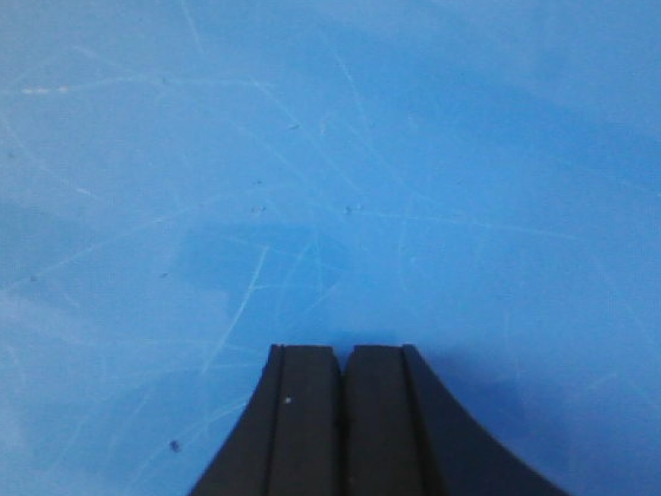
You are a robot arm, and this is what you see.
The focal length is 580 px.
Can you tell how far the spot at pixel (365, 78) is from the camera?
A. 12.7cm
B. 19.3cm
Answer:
A. 12.7cm
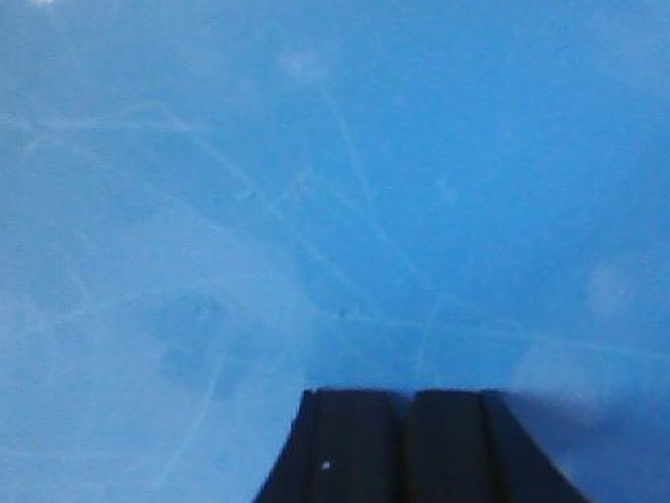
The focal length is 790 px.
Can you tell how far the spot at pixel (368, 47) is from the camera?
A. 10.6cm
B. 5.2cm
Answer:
A. 10.6cm
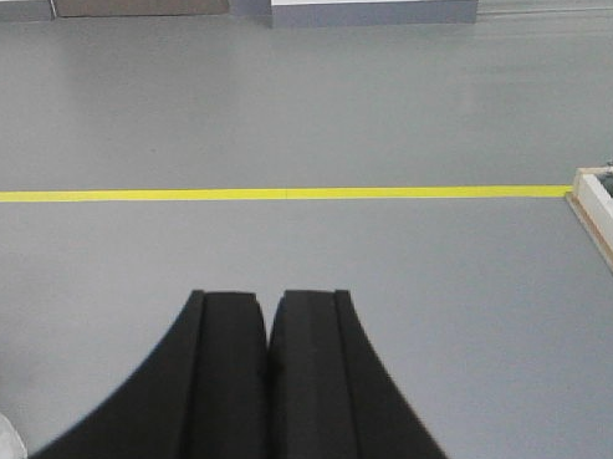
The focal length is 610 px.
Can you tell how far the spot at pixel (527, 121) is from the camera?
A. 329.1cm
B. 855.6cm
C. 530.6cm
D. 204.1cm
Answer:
D. 204.1cm
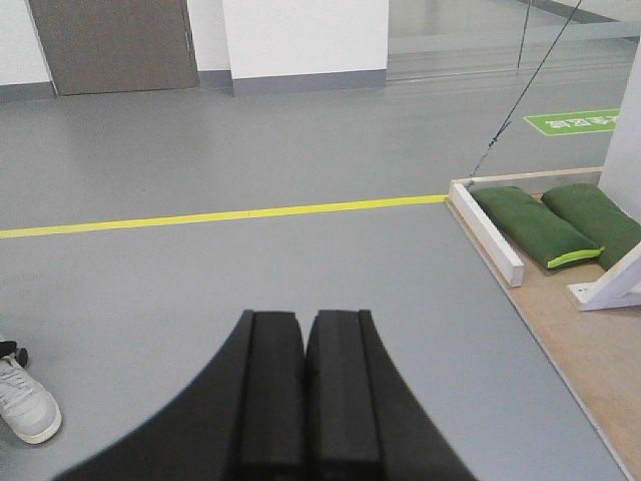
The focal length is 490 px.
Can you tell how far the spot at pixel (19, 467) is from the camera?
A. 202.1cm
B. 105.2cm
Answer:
B. 105.2cm
